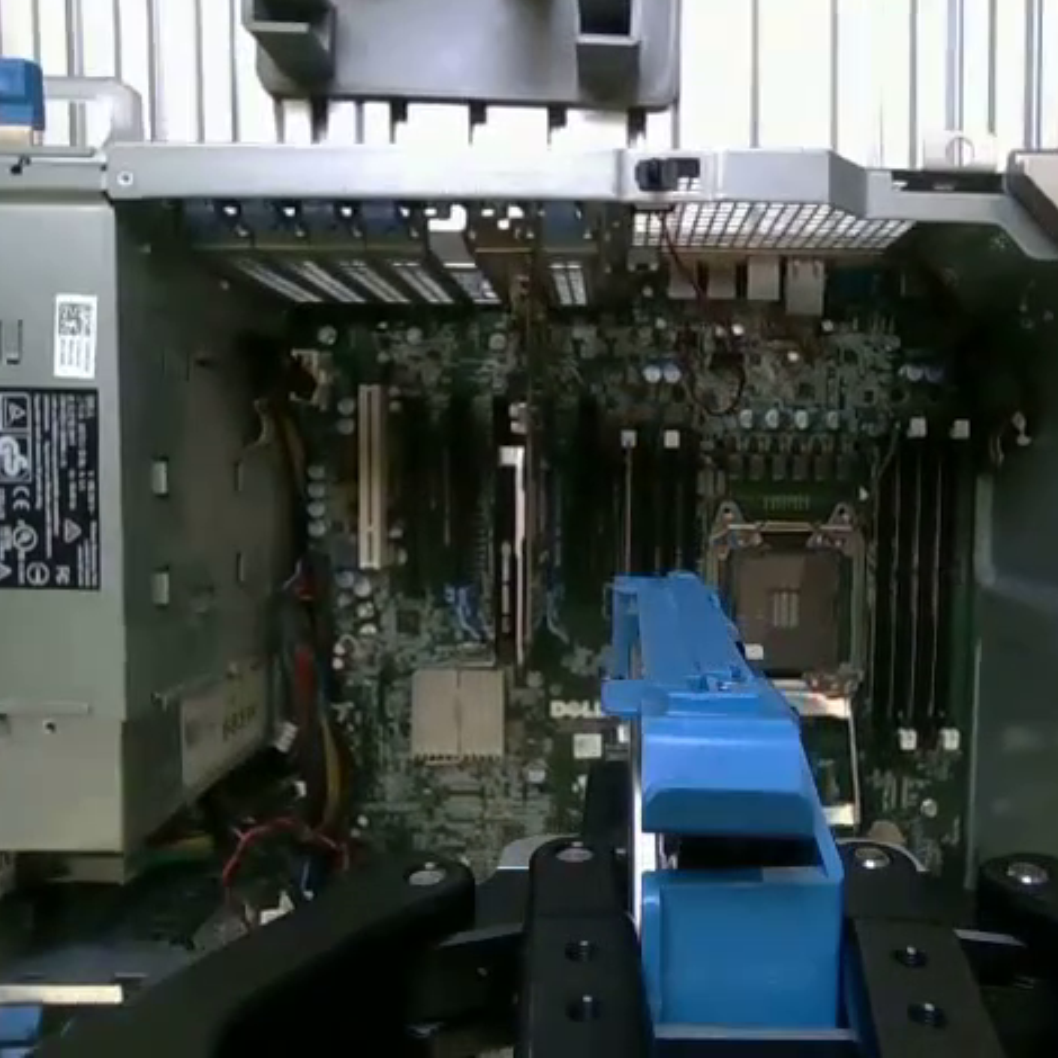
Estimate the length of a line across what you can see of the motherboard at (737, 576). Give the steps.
Real size: about 31.2 cm
Opposite edges: (323, 594), (964, 567)
Size in the image = sqrt((964 - 323)^2 + (594 - 567)^2) = 642 px
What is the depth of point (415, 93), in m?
0.435
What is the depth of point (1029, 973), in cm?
10.8
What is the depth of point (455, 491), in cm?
42.9
